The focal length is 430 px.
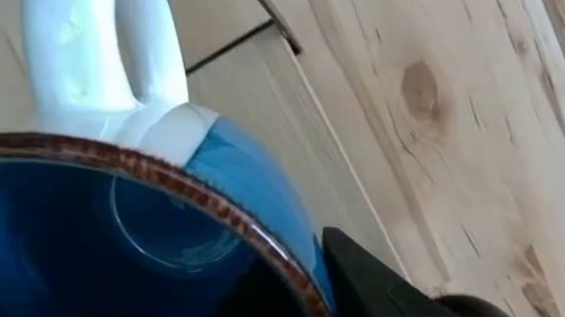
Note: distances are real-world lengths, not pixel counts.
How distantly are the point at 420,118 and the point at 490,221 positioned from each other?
65 mm

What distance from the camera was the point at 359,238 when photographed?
0.195 metres

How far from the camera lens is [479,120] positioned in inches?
8.66

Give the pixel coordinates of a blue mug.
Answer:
(101, 254)

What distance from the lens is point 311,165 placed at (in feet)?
0.628

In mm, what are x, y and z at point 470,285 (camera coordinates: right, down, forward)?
(101, 69, 233)

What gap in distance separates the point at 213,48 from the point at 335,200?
0.107 m

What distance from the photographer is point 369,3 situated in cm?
21.9

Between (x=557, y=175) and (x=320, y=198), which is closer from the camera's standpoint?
(x=320, y=198)

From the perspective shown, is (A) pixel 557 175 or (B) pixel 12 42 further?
(B) pixel 12 42

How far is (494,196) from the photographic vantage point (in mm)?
224

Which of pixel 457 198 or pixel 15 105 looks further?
pixel 15 105

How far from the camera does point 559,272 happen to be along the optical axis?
0.225m

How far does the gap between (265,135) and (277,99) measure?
16mm

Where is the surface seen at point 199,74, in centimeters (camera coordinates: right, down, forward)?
(-3.7, -3.7, 19.0)

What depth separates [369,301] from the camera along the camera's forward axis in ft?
0.225

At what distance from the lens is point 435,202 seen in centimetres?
22.9

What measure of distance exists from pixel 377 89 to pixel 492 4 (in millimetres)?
65
